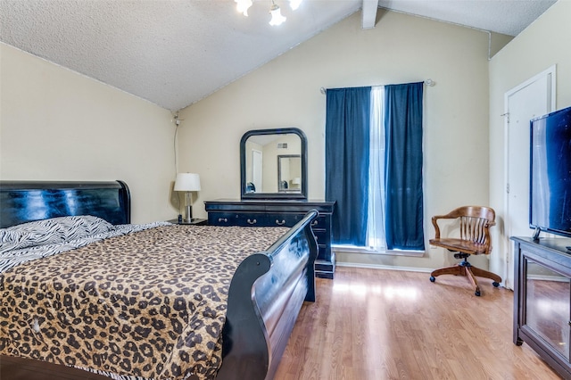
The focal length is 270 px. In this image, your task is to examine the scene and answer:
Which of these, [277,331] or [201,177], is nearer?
[277,331]

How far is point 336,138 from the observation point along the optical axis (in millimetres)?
3621

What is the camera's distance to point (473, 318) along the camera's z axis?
7.47 feet

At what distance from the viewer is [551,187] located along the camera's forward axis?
67.8 inches

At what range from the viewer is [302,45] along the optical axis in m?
3.78

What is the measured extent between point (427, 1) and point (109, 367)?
164 inches

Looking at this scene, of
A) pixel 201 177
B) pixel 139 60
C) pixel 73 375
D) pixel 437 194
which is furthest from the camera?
pixel 201 177

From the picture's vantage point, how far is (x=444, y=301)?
103 inches

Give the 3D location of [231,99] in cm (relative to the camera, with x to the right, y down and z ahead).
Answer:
(-80, -135, 405)

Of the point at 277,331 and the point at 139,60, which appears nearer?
the point at 277,331

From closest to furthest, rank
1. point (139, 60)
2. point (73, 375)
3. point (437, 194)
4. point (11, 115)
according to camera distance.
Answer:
point (73, 375)
point (11, 115)
point (139, 60)
point (437, 194)

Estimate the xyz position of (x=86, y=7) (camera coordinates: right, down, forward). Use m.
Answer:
(-1.56, -1.44, 2.14)

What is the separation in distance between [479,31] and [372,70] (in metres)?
1.27

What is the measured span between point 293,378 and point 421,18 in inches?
161

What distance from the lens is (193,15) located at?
2.63m

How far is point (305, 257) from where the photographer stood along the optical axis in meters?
2.34

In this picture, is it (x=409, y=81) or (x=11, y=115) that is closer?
(x=11, y=115)

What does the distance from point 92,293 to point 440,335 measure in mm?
2274

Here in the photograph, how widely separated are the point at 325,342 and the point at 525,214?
7.58 ft

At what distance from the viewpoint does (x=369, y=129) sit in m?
3.54

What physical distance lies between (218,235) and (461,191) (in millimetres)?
2969

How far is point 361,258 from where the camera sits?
12.0 feet

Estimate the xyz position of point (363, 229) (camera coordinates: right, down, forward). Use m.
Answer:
(1.02, 0.52, 3.56)
